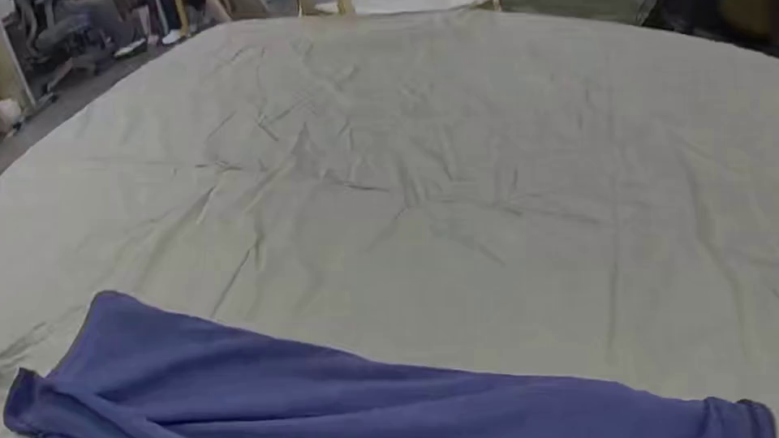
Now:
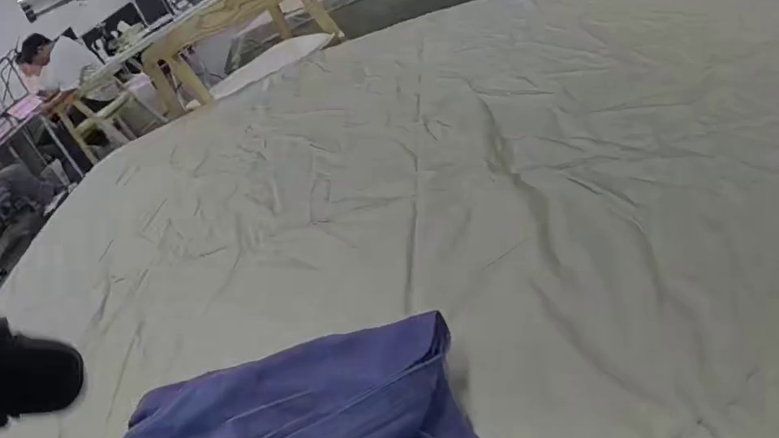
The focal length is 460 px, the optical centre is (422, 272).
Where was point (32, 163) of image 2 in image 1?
[120, 1]
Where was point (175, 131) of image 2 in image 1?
[308, 31]
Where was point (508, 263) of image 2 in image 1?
[702, 339]
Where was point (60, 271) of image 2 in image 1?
[149, 129]
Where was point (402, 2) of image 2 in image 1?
out of view
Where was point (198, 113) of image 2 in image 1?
[336, 21]
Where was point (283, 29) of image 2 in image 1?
out of view
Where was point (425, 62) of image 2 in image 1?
[611, 77]
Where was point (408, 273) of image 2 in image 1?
[606, 309]
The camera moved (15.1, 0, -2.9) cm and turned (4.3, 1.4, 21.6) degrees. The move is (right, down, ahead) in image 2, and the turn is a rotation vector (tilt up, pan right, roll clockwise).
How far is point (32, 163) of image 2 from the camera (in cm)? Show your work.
Match in image 1: (120, 1)
Lens distortion: too large to triangulate
Estimated depth ≈ 299.6 cm
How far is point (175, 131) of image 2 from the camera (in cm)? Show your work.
Match in image 1: (308, 31)
Lens distortion: too large to triangulate
Estimated depth ≈ 98.2 cm
